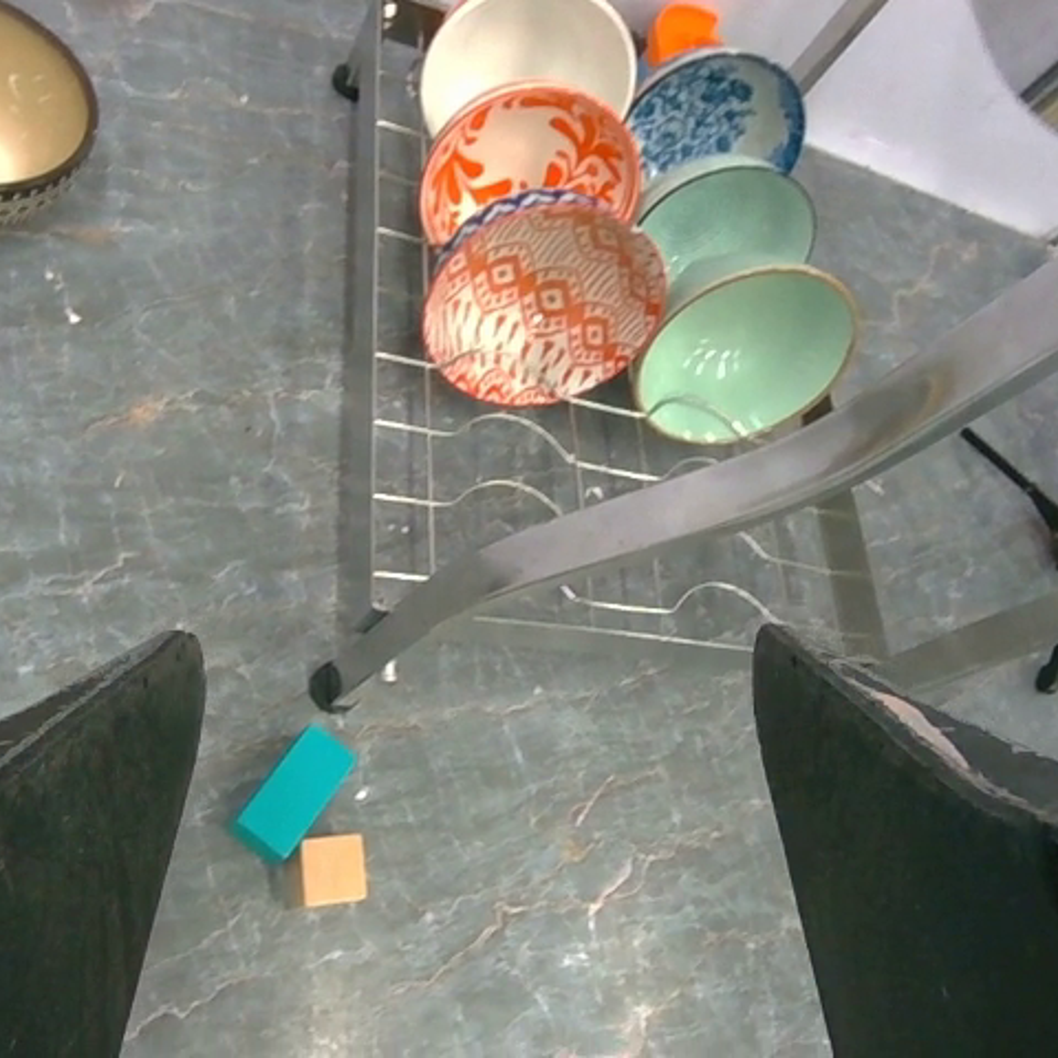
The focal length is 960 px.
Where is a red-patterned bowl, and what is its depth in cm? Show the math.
Position in the image: (532, 137)
Edges: (424, 170), (634, 143)
Size in pixels = sqrt((634 - 424)^2 + (170 - 143)^2) = 212 px
Real size ≈ 10.7 cm
Distance = focal length * real size / size in pixels = 960 * 10.7 / 212 = 48.5 cm
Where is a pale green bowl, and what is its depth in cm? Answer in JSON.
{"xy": [748, 358], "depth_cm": 52.1}
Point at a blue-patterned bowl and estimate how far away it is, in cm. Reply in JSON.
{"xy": [721, 100], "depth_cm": 57.9}
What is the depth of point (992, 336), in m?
0.21
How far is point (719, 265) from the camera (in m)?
0.47
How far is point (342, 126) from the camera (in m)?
0.57
